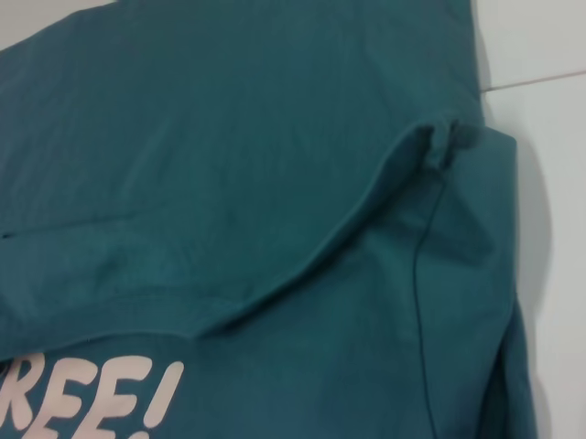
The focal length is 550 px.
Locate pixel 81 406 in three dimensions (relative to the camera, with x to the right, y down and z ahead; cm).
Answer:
(-12.2, 10.4, 31.5)

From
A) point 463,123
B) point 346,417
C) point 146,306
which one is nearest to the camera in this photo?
point 346,417

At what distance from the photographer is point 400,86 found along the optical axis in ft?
1.08

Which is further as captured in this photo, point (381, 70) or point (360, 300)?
point (381, 70)

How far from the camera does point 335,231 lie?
287 mm

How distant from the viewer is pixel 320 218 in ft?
1.01

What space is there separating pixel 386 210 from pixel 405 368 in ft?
0.27

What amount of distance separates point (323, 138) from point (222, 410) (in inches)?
6.48

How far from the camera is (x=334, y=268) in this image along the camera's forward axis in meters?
0.29

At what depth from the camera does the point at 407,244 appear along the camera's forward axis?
10.89 inches

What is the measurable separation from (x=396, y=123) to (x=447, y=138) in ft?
0.17

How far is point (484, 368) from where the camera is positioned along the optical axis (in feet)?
0.77

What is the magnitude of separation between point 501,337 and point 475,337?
1.1 cm

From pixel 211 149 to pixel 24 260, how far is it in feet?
0.52

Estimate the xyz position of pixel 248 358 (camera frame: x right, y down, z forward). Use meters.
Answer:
(-0.026, 0.070, 0.285)

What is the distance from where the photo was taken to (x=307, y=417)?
25.5 centimetres

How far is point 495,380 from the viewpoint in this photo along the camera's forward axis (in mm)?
237

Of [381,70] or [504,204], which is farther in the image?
[381,70]

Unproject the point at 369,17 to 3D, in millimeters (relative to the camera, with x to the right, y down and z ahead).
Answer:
(47, -135, 368)

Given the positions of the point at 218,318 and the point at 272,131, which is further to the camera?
the point at 272,131

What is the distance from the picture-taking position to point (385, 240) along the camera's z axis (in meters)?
0.28

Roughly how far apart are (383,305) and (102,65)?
1.118 feet

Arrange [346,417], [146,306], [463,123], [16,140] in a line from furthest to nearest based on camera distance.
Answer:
[16,140]
[146,306]
[463,123]
[346,417]
